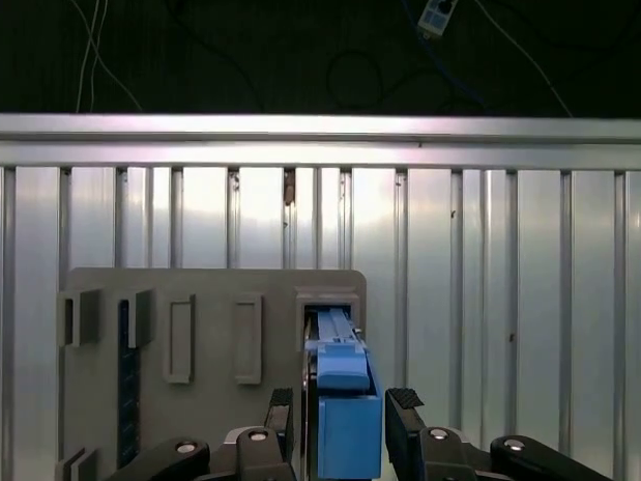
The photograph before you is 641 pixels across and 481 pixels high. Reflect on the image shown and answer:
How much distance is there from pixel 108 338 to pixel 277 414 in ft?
0.65

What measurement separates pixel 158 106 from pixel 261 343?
3.346 ft

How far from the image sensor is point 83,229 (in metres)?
0.29

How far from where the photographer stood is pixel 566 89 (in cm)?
112.0

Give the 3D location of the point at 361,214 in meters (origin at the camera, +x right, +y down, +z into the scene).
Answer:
(0.029, -0.019, 0.293)

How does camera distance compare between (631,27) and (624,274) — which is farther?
(631,27)

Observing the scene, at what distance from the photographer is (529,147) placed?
296mm

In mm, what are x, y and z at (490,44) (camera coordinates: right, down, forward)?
(461, -533, 1122)

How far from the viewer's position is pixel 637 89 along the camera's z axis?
44.17 inches

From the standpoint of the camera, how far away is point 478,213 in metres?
0.30

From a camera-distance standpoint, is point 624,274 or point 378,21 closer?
point 624,274

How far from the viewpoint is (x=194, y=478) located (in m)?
0.10

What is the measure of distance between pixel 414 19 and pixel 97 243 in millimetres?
1107

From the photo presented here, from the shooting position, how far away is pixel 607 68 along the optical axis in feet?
3.69

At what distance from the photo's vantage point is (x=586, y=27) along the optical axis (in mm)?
1129

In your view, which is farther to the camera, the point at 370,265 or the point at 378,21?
the point at 378,21

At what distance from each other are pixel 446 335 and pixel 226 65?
1038 millimetres

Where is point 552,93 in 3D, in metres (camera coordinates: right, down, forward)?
(0.630, -0.398, 1.120)

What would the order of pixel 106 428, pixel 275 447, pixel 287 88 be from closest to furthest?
pixel 275 447
pixel 106 428
pixel 287 88

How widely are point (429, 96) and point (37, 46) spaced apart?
1.08m

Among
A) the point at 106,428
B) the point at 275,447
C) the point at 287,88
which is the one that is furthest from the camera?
the point at 287,88

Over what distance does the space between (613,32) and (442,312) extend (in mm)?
1260

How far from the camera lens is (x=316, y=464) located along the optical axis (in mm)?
133
